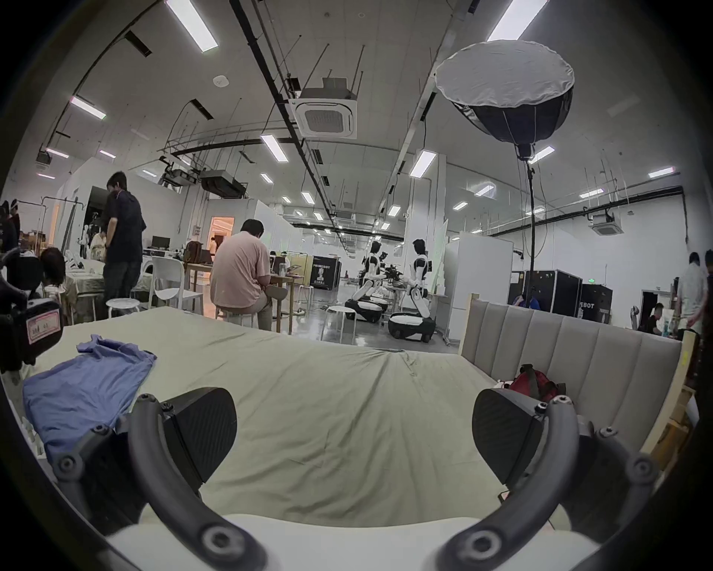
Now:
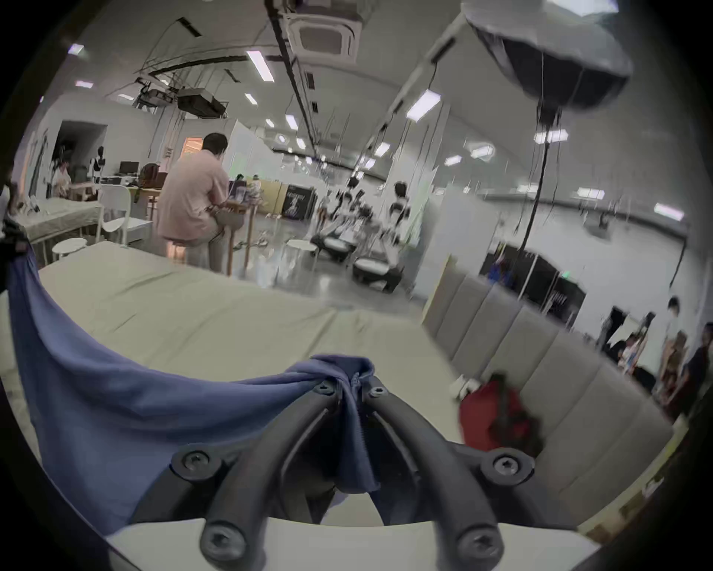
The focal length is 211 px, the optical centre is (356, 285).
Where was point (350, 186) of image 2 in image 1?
[373, 251]
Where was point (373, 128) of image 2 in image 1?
[382, 192]
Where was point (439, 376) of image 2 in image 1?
[482, 386]
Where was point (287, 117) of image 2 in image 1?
[303, 193]
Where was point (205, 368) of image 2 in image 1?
[302, 394]
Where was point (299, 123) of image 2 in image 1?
[315, 197]
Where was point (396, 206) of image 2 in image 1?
[418, 262]
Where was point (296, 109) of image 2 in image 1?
[310, 185]
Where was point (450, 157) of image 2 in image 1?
[456, 203]
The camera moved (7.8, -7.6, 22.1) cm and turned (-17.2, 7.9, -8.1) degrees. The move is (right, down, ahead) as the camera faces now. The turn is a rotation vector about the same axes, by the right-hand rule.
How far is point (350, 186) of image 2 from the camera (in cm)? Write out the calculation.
Same point in image 1: (373, 251)
Lens distortion: too large to triangulate
Depth ≈ 343.9 cm
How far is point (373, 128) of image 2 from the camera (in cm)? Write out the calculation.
Same point in image 1: (382, 192)
Lens distortion: too large to triangulate
Depth ≈ 629.7 cm
